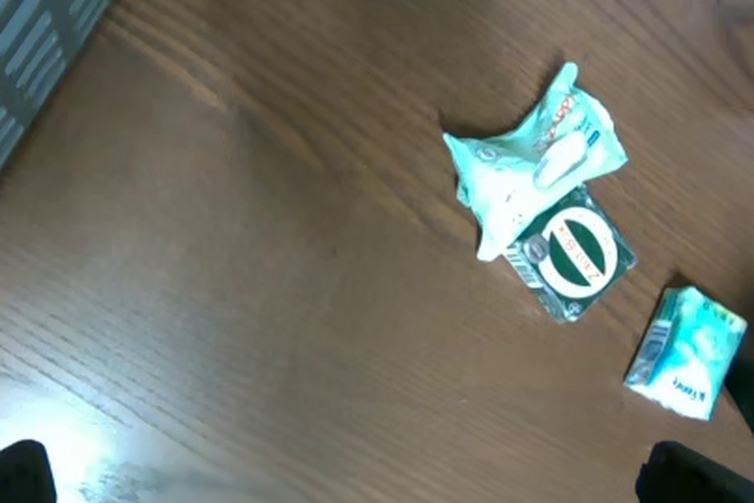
> How far forward, along the gripper's axis, is the teal packet located at (x=696, y=330) from the tips of the jaws, in m? Digits only.
0.265
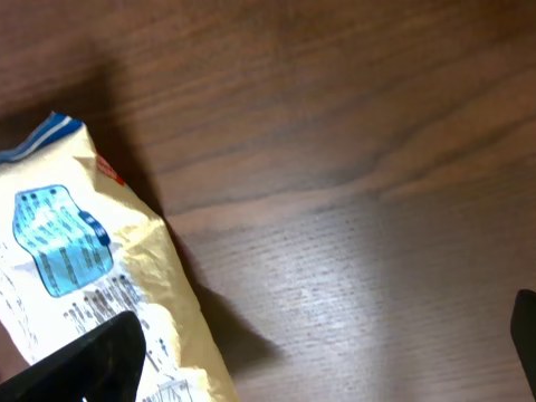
> How far forward, along the gripper's axis, is the large yellow wipes pack located at (x=70, y=261) from the tips of the jaws, in m? Digits only.
0.083
